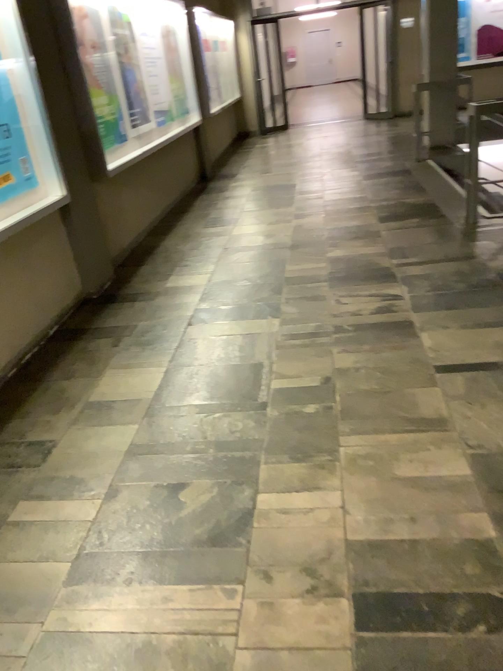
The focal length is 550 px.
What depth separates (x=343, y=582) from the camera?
5.26 ft

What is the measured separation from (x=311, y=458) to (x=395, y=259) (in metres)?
2.26

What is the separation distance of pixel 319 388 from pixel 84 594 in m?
1.33

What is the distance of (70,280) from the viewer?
385 centimetres

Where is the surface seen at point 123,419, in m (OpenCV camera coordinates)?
(-0.59, 0.42, 2.55)

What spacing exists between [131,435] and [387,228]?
3.09 meters

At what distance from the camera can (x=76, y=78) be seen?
3775 mm

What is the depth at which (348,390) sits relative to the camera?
2525 millimetres

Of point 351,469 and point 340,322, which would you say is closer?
point 351,469

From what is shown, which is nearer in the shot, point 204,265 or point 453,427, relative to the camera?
point 453,427

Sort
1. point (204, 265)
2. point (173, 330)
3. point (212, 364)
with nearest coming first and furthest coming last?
point (212, 364), point (173, 330), point (204, 265)

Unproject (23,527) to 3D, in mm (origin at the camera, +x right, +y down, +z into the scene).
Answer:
(-812, 711, 1987)

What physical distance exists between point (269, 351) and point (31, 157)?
1839mm

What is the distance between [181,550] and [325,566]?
47 cm

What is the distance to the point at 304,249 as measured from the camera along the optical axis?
4.45 meters

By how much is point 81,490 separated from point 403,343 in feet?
5.55

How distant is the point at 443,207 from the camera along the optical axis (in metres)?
4.73

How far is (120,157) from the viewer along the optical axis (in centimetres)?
461

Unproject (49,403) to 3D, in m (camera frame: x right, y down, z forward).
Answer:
(-1.00, 0.38, 2.77)

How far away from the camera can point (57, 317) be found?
3.67 m

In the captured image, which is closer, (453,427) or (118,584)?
(118,584)

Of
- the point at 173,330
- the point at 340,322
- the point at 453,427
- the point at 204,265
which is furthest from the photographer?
the point at 204,265

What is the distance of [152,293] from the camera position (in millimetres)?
4012
